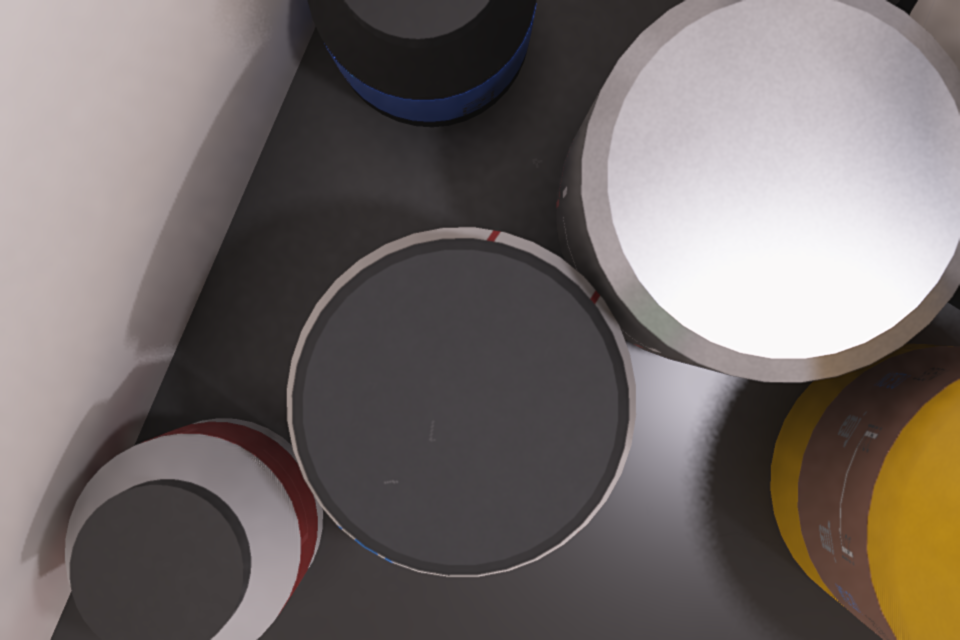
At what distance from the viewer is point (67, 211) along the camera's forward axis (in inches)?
11.43

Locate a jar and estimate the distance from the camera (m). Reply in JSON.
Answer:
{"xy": [461, 402], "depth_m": 0.348}

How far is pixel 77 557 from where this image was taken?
0.364 metres

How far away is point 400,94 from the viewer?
15.49 inches

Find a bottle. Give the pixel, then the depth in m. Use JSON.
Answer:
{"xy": [193, 535], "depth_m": 0.364}

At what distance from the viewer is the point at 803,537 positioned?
0.419 m

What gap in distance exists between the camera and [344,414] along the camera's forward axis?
0.348 meters

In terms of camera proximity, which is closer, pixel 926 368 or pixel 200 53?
pixel 200 53

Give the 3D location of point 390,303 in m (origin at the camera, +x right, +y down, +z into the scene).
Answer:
(-0.015, -0.003, 0.348)

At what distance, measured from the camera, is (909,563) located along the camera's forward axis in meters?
0.318

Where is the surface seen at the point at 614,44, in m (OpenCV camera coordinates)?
(0.029, -0.060, 0.459)

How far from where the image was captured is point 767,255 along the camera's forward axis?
0.337m

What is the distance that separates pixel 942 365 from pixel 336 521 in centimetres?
10.9

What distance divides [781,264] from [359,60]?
0.093 meters

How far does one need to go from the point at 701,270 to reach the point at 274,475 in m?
0.105

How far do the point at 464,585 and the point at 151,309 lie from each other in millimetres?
102

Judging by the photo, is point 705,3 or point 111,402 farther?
point 111,402

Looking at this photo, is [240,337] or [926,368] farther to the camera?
[240,337]

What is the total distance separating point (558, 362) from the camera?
0.348 metres
